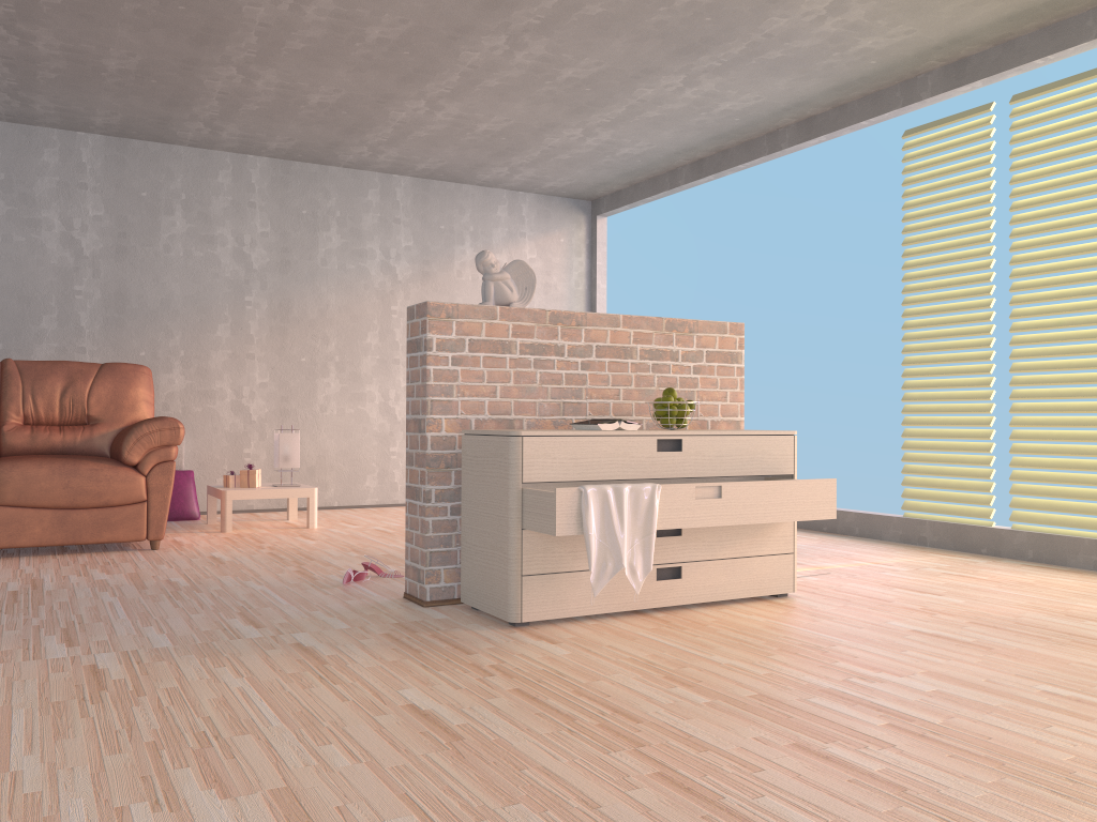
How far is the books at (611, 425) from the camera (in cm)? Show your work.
Endpoints: (572, 425), (641, 425)
Real span ≈ 23.9 cm
Span in the image = 641 − 572 = 69 px
Focal length ≈ 950 px
Distance = focal length × real span ÷ span in the image = 950 × 23.9 ÷ 69 = 329.1 cm
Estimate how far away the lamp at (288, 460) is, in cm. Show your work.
Endpoints: (287, 428), (286, 485)
Real span ≈ 34.5 cm
Span in the image = √((287 − 286)² + (485 − 428)²) = 57 px
Distance = focal length × real span ÷ span in the image = 950 × 34.5 ÷ 57 = 575.0 cm
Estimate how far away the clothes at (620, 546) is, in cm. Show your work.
Endpoints: (635, 483), (636, 595)
Real span ≈ 34.1 cm
Span in the image = √((636 − 635)² + (595 − 483)²) = 112 px
Distance = focal length × real span ÷ span in the image = 950 × 34.1 ÷ 112 = 289.2 cm
